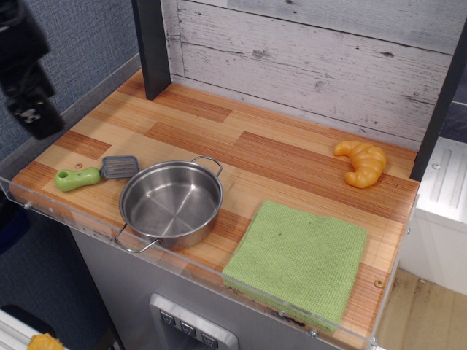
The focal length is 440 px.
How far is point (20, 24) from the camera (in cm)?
32.9
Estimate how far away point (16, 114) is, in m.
0.349
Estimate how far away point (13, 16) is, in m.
0.323
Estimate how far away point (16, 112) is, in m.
0.348
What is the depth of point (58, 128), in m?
0.386
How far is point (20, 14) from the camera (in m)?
0.324
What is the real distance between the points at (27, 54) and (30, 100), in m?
0.037
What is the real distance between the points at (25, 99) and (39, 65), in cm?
7.0
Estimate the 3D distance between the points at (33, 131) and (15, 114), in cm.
2.5
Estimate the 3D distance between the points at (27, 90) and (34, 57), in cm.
2.6
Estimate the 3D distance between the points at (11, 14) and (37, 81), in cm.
9.4
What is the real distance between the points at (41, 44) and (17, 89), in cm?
4.3
